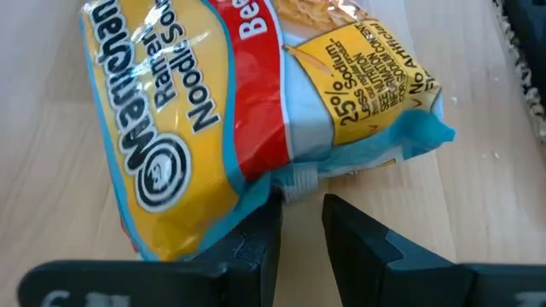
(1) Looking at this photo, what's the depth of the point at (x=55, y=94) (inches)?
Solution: 5.4 inches
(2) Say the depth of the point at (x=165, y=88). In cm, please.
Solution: 8.1 centimetres
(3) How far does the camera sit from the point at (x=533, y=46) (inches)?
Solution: 5.3 inches
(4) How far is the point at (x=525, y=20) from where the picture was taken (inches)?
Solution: 5.5 inches
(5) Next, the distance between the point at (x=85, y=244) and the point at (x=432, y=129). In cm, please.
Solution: 13.5 centimetres
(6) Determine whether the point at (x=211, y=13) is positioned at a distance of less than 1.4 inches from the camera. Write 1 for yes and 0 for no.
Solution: 0
